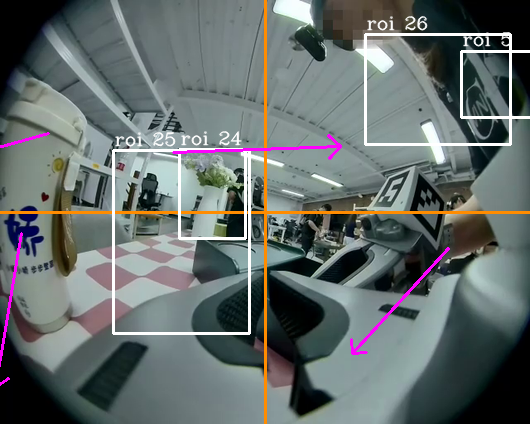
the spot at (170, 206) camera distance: 12.4 feet
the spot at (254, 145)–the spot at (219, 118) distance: 3.9 feet
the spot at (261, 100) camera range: 5.8 feet
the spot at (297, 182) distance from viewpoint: 14.6 feet
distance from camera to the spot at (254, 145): 10.6 feet
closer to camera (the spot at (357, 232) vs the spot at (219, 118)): The spot at (219, 118)
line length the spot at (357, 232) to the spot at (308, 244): 6.6 feet
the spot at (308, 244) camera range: 8.6 feet
